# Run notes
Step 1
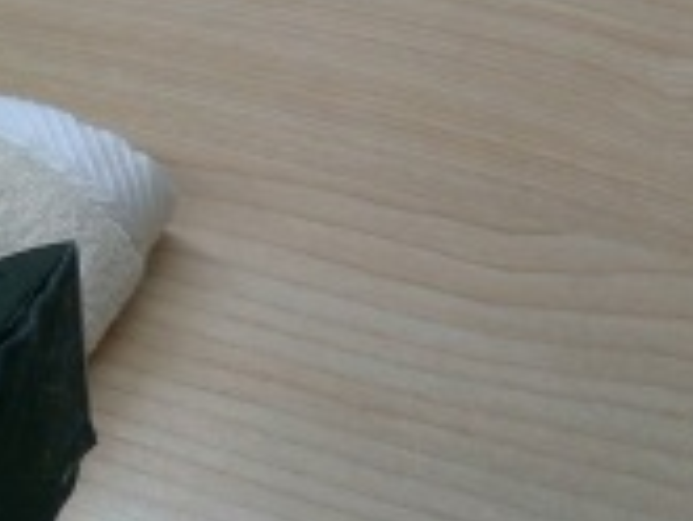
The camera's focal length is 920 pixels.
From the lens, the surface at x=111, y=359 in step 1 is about 18 cm away.
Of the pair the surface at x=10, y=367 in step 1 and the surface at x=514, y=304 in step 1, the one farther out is the surface at x=514, y=304 in step 1.
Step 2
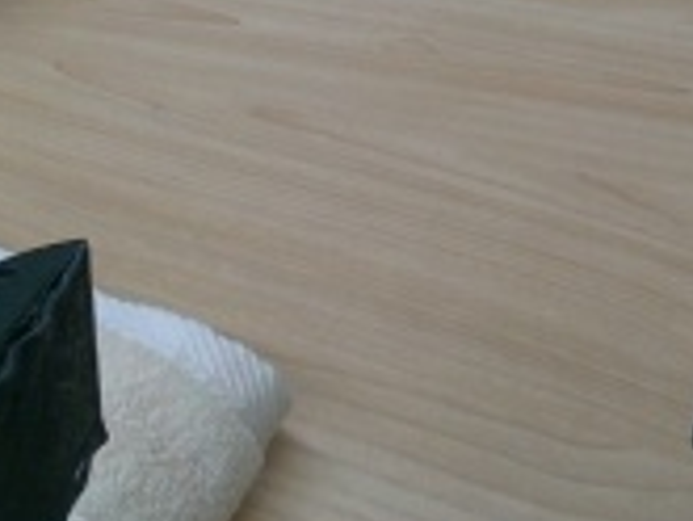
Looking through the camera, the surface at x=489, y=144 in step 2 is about 30 cm away.
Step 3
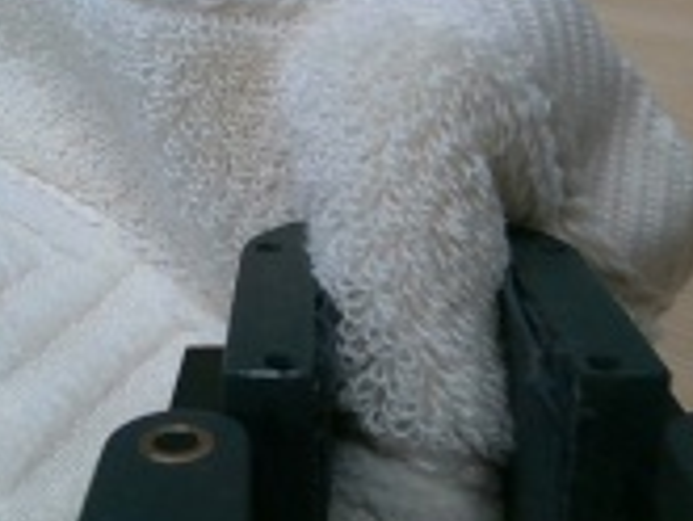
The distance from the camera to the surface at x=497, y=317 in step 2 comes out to 25 cm.
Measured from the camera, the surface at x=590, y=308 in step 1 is 18 cm away.
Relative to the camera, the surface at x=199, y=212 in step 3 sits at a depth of 11 cm.
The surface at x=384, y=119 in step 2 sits 32 cm from the camera.
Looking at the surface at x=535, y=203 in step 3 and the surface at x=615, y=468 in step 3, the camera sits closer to the surface at x=615, y=468 in step 3.
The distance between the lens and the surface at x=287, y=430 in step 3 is 7 cm.
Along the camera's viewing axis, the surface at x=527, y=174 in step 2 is 29 cm out.
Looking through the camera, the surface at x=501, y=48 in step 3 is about 10 cm away.
